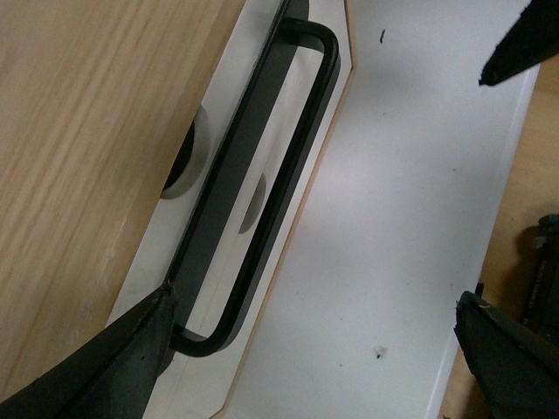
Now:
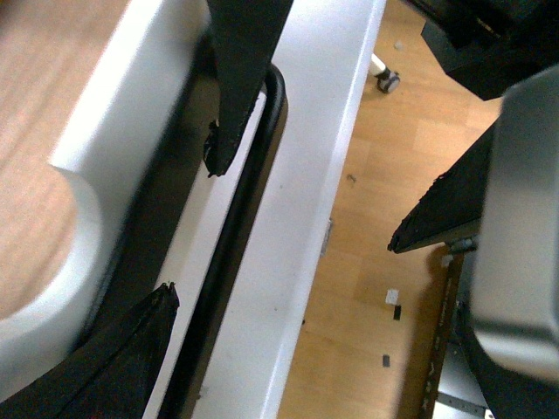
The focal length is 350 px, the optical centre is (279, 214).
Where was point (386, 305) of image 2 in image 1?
hidden
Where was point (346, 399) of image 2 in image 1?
hidden
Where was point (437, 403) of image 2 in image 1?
hidden
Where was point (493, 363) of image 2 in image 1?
on the gripper
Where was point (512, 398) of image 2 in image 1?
on the gripper
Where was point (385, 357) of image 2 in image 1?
hidden
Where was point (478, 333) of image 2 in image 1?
on the gripper
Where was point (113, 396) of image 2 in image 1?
on the gripper
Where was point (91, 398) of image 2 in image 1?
on the gripper
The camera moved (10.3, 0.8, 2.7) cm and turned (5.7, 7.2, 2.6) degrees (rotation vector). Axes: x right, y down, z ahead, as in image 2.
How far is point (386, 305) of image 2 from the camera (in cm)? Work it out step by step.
In image 1: hidden, so can't triangulate
Estimated depth ≈ 91.3 cm
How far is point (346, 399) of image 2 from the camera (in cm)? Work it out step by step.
In image 1: hidden, so can't triangulate
Estimated depth ≈ 87.2 cm
